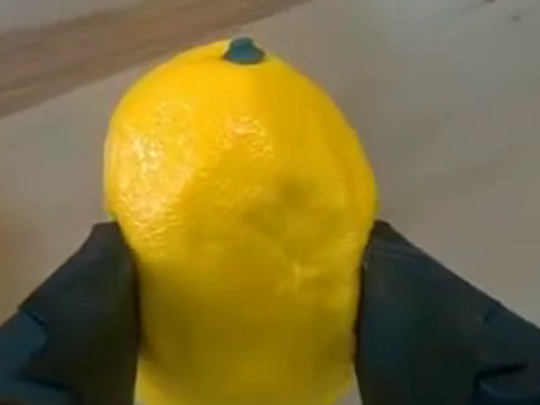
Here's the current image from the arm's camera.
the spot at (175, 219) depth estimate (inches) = 3.6
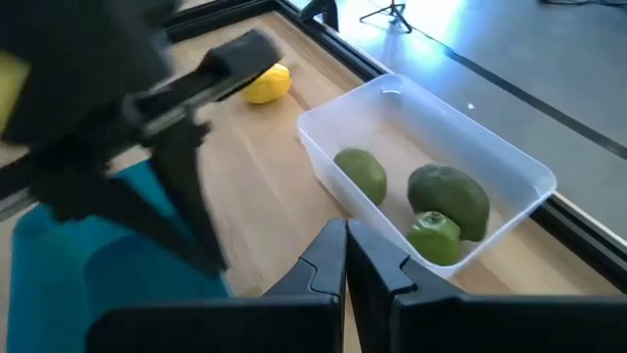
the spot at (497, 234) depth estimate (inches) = 8.5
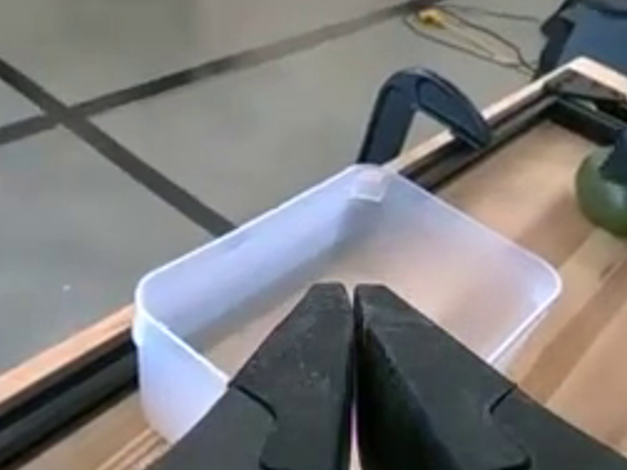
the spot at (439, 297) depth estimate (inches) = 18.0
